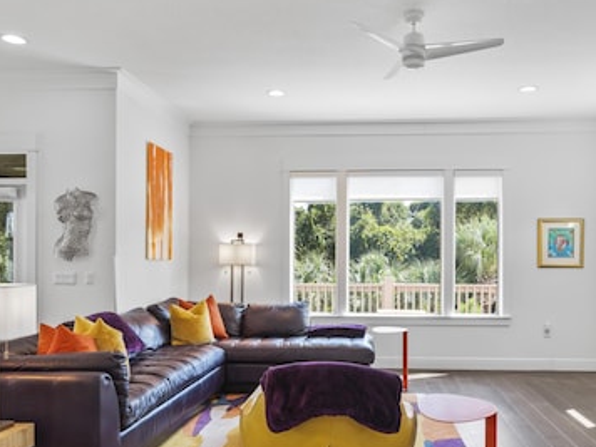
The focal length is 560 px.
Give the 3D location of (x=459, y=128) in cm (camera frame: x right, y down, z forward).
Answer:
(195, -114, 663)

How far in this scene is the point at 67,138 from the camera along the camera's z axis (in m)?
5.31

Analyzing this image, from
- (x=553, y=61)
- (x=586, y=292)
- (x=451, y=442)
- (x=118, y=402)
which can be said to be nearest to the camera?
(x=118, y=402)

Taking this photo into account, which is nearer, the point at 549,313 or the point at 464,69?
the point at 464,69

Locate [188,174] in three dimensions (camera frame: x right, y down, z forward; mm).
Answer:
(-1328, -585, 7052)

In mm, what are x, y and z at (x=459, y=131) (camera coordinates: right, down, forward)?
(1949, -1098, 6627)

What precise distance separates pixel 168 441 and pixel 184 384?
0.41 metres

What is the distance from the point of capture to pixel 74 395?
293 centimetres

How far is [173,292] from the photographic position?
651 centimetres

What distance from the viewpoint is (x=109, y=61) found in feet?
16.3

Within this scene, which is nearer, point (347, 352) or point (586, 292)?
point (347, 352)

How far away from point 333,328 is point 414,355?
1.37 metres

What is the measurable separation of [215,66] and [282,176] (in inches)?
84.4

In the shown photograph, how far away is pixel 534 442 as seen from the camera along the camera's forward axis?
384 cm

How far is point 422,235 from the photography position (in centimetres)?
679

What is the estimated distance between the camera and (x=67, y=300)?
5217 mm

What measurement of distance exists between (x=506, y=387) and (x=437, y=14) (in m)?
3.74

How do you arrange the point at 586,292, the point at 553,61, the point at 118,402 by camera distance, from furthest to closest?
the point at 586,292, the point at 553,61, the point at 118,402

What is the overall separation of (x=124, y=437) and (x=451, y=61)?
3.69m

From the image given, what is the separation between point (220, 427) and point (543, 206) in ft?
14.7

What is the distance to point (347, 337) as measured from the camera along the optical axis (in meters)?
5.60

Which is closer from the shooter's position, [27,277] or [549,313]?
[27,277]

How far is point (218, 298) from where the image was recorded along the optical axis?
697cm
